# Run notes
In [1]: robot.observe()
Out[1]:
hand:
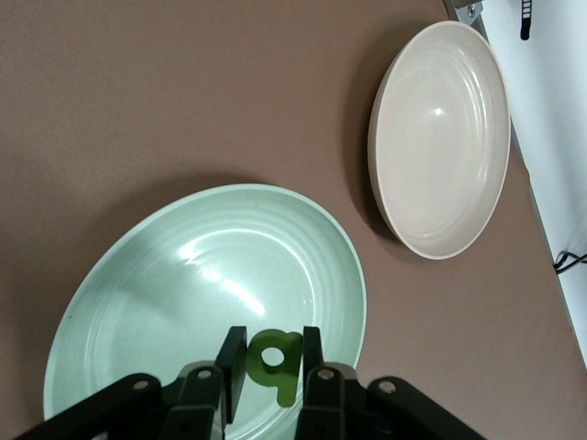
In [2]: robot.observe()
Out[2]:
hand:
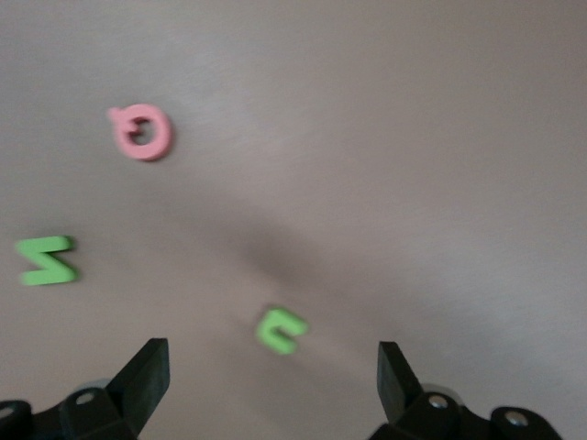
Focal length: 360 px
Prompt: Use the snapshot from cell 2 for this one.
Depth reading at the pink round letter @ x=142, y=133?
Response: ~0.222 meters

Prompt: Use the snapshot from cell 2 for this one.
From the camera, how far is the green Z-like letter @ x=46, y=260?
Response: ~0.224 meters

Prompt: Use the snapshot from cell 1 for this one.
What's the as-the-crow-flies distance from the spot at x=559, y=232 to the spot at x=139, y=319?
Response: ~0.616 meters

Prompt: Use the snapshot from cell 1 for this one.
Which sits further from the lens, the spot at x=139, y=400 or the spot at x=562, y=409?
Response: the spot at x=562, y=409

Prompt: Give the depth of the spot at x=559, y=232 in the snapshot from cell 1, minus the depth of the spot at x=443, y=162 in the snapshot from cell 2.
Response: 0.333 meters

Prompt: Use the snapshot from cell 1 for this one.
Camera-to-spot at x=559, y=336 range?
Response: ~0.612 meters

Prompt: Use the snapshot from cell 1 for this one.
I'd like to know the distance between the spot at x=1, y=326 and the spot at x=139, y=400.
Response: ~0.108 meters

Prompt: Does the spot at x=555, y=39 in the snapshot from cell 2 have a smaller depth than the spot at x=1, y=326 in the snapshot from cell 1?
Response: no

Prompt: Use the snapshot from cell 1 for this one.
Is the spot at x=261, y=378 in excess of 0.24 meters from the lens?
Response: no

